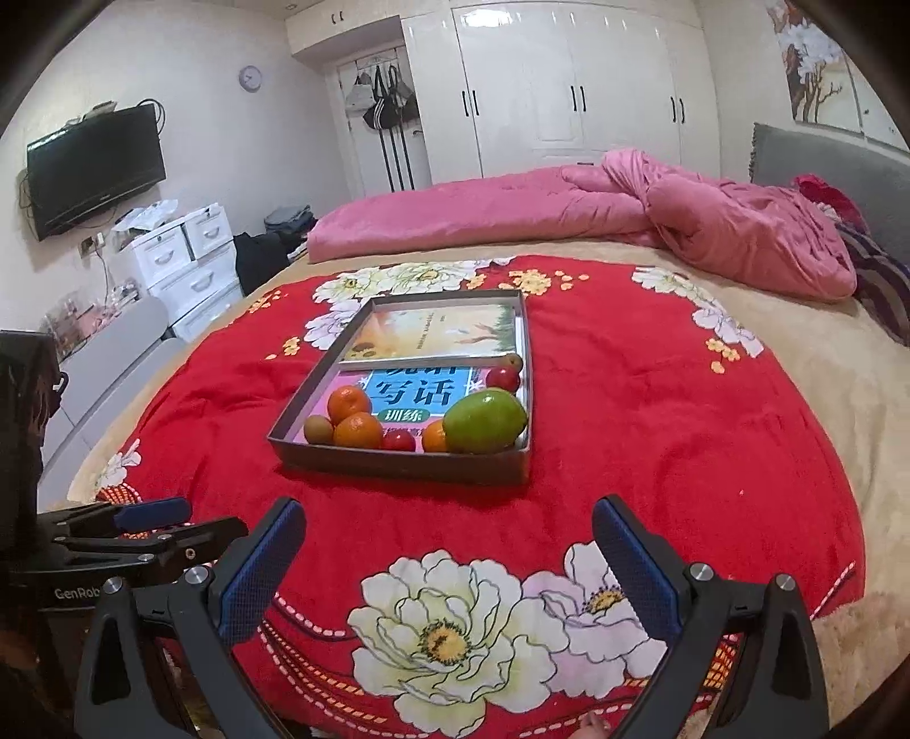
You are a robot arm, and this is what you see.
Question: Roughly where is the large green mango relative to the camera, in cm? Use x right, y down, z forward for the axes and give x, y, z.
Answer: (2.3, 1.6, 23.3)

